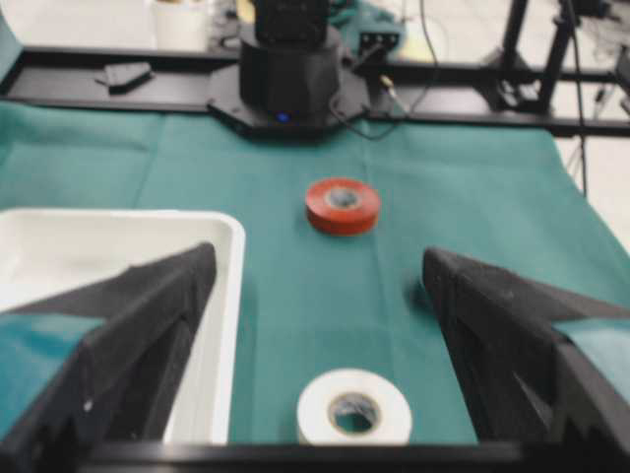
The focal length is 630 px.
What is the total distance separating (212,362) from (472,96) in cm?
60.1

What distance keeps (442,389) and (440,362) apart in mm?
27

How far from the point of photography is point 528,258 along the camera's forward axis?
0.59m

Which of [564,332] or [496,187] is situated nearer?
[564,332]

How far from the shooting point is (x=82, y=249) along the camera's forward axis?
0.54 metres

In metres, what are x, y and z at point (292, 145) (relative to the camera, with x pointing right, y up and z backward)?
(-0.014, 0.103, -0.746)

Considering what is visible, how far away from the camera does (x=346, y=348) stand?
49.1 cm

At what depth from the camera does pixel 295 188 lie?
670 millimetres

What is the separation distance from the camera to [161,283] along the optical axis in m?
0.13

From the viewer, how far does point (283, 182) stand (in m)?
0.68

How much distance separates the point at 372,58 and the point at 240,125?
252 millimetres

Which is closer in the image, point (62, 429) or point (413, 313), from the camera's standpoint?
point (62, 429)

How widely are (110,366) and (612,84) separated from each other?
979 millimetres

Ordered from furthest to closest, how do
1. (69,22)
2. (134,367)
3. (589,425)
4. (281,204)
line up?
1. (69,22)
2. (281,204)
3. (134,367)
4. (589,425)

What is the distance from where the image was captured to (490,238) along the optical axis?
61.6cm

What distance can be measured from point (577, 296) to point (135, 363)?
0.09 meters

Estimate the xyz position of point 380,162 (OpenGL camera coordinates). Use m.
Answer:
(0.088, 0.081, -0.724)

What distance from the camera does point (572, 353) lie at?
9.0 centimetres

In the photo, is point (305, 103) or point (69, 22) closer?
point (305, 103)

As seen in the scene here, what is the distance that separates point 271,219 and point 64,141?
28.0cm

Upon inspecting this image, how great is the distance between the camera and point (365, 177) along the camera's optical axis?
0.69 m

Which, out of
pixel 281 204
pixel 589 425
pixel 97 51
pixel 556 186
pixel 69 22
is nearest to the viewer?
pixel 589 425

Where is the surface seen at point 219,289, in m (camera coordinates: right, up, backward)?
(-0.071, -0.047, -0.518)
